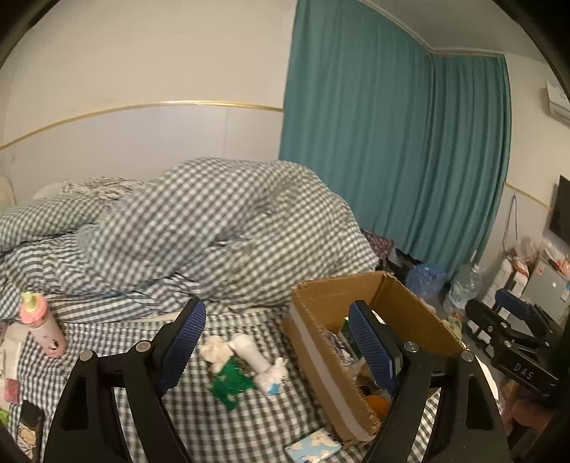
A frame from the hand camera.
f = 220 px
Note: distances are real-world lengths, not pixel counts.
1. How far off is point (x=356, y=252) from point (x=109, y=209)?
About 71.9 centimeters apart.
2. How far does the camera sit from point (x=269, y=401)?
I'd estimate 31.1 centimeters.
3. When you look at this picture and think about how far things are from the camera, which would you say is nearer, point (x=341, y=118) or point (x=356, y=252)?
point (x=356, y=252)
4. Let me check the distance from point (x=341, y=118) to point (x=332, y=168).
approx 39.6 centimeters
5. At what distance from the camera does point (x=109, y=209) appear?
The depth is 49.6 centimeters.
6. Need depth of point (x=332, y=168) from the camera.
Somewhere near 152.2 centimeters.
